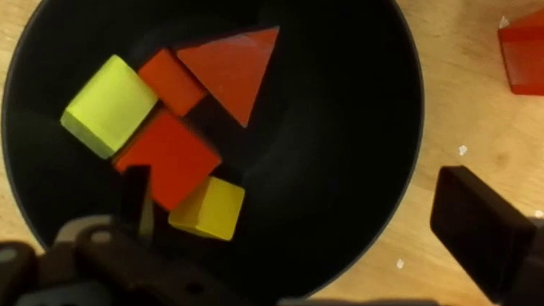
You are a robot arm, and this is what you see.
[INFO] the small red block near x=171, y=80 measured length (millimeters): 28
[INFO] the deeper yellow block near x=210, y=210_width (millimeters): 28
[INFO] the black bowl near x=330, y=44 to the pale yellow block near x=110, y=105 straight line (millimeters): 108
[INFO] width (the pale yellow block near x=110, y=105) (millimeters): 40
